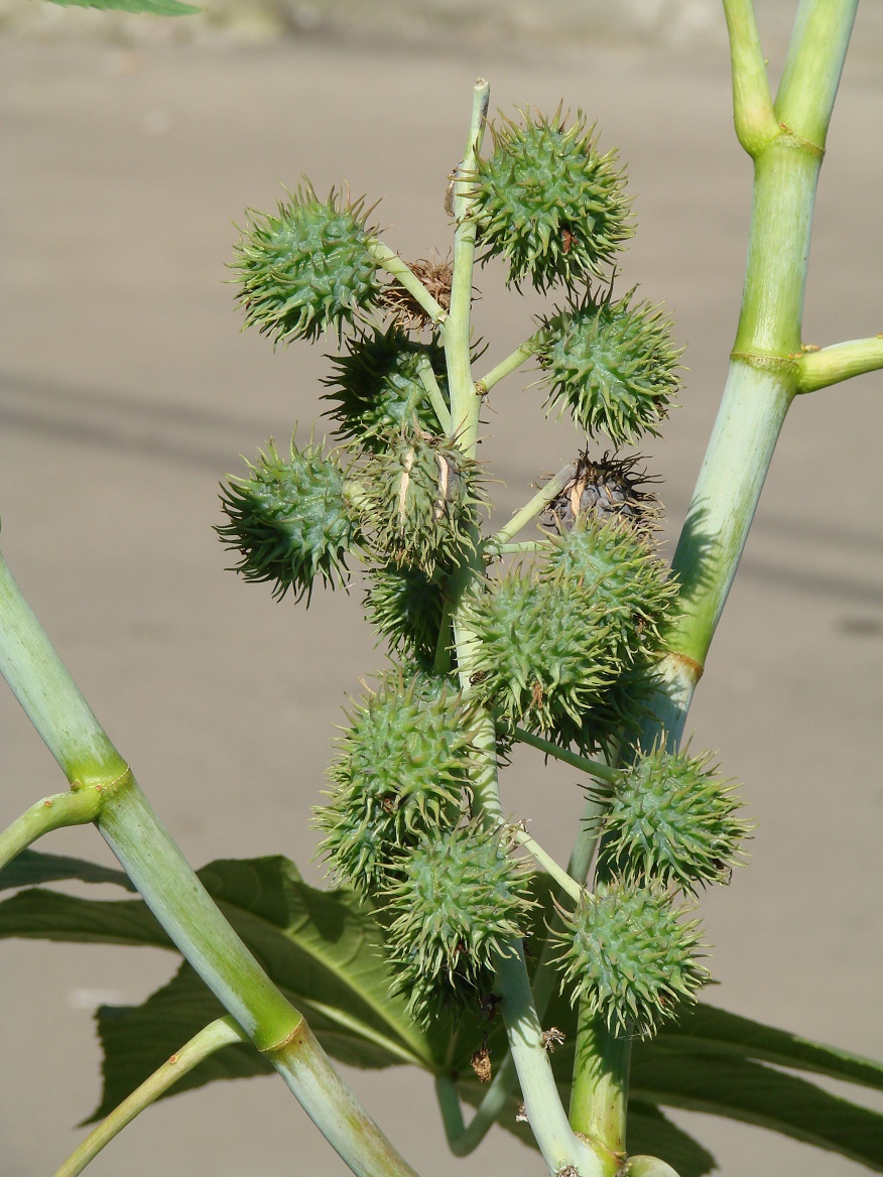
Can you measure the spot at pixel (597, 561) to the spiny seed pod cluster seen at (574, 635)?
Looks like 0.015 m.
Report the depth value at the spiny seed pod cluster seen at (574, 635).
About 0.330 m.
how far apart the spot at pixel (96, 917) and the spot at pixel (546, 190)
Somewhere around 0.185 m.
I want to know how far the spot at pixel (546, 190) is from the camera.
I'd say 0.330 m.
